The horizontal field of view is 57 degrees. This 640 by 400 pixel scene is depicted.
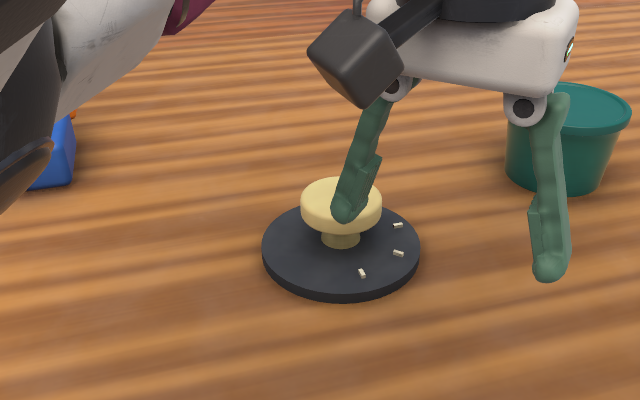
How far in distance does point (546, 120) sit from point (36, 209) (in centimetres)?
48.0

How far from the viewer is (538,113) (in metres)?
0.26

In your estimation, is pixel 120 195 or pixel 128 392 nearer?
pixel 128 392

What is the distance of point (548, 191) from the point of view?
280 millimetres

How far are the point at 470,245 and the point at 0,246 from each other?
40.8 cm

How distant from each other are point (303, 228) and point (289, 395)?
16.6cm

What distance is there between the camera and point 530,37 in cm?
23.6

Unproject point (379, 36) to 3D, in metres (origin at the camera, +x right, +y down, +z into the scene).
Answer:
(0.020, -0.056, 0.202)

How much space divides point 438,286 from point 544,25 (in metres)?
0.27

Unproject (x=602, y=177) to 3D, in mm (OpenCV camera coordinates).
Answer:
(291, -23, 606)

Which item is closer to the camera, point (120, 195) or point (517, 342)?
point (517, 342)

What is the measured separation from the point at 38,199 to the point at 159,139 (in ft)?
0.52

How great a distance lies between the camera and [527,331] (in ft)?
1.38

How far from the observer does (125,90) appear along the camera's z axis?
2.691ft

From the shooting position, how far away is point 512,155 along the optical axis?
587mm

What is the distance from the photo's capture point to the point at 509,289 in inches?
18.12

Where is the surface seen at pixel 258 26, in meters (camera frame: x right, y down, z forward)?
(-0.120, -0.340, 1.154)

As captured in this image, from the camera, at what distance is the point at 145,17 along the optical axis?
0.15 metres

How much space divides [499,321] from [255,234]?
0.719 feet

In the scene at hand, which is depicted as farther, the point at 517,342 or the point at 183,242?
the point at 183,242

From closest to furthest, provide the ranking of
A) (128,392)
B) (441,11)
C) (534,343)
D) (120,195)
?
1. (441,11)
2. (128,392)
3. (534,343)
4. (120,195)

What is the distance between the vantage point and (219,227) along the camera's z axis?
1.756 feet

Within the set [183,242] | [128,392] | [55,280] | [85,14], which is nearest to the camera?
[85,14]
